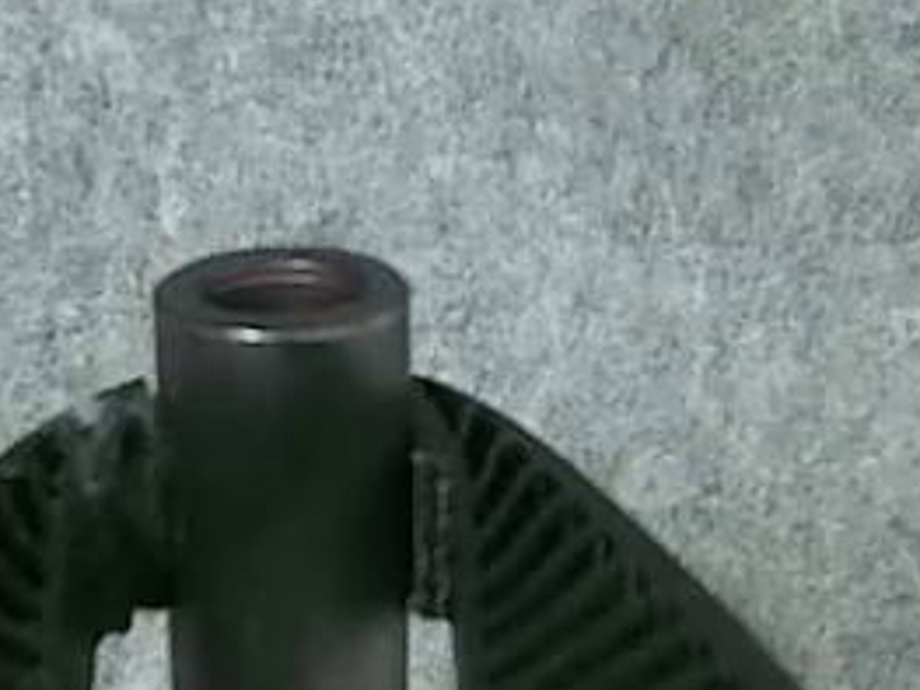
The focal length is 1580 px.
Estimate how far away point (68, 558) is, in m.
0.112
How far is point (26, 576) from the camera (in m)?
0.111
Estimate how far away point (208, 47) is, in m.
0.205
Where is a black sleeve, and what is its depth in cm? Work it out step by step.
Location: (285, 569)
Opposite edges: (162, 509), (411, 509)
Size in pixels = 411 − 162 = 249 px
Physical size ≈ 2.0 cm
Depth = focal length × physical size ÷ size in pixels = 1580 × 2.0 ÷ 249 = 12.7 cm
